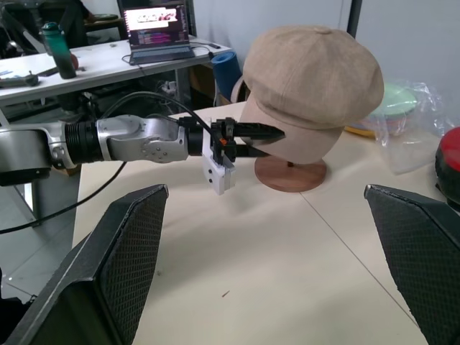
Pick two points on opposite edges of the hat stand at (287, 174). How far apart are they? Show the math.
Physical size ~ 13.3 cm
Edges: (254, 172), (324, 178)
Size in pixels = sqrt((324 - 254)**2 + (178 - 172)**2) = 70 px
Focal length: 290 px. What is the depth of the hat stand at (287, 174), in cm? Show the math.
Distance from the camera = focal length * physical size / size in pixels = 290 * 13.3 / 70 = 55.1 cm
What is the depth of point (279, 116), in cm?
41.8
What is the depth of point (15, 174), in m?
0.32
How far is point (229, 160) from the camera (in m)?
0.37
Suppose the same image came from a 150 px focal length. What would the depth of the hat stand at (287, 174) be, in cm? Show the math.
Distance from the camera = focal length * physical size / size in pixels = 150 * 13.3 / 70 = 28.5 cm
